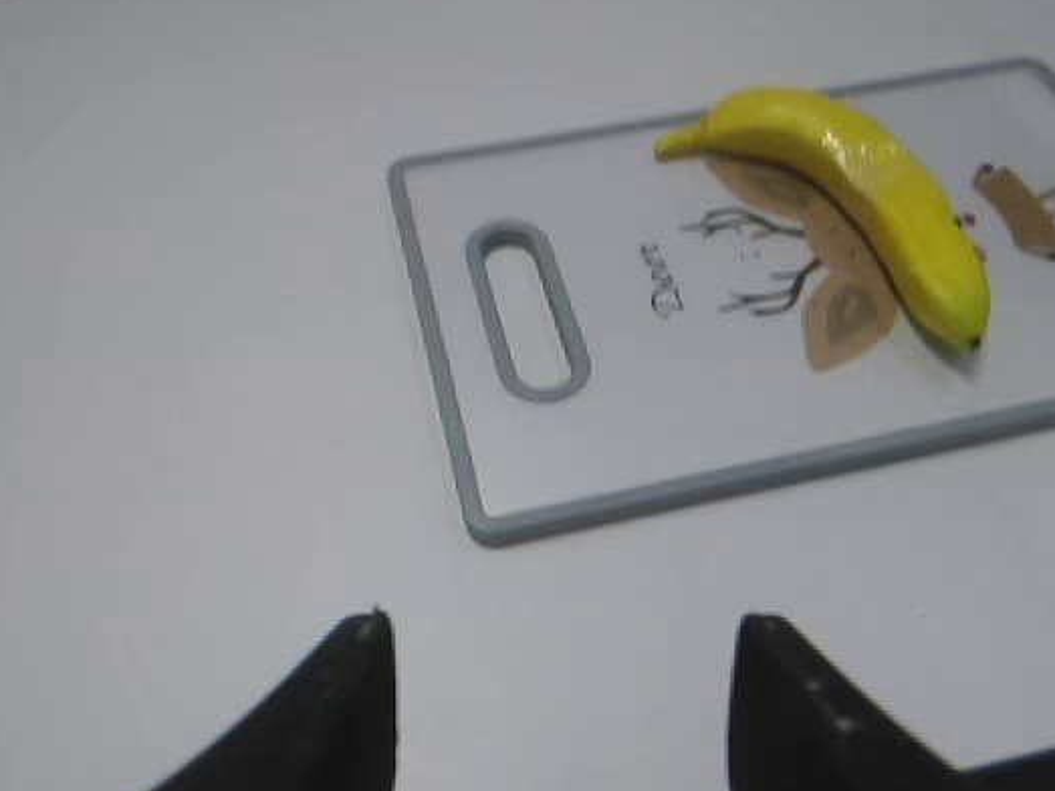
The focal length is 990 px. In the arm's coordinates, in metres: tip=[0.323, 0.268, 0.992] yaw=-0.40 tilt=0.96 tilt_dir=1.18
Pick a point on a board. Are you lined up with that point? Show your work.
Board: pixel (499, 517)
Spot straight below the gripper: below the picture
Error right in the picture ≈ -0.023 m
Error up in the picture ≈ 0.152 m
Picture right, in the arm's axes = (cos(yaw), sin(yaw)) = (cos(-0.40), sin(-0.40)) = (0.921, -0.389)
Picture up, in the arm's axes = (-sin(yaw), cos(yaw)) = (0.389, 0.921)
Move = error right * picture right + error up * picture up = -0.023 * (0.921, -0.389) + 0.152 * (0.389, 0.921) = (0.038, 0.149) m
New position = tip + move = (0.323, 0.268) + (0.038, 0.149) = (0.361, 0.417) m
Length of the move = sqrt(0.038^2 + 0.149^2) = 0.154 m
Lined up (within 0.02 m)? 0.154 >= 0.02, so no
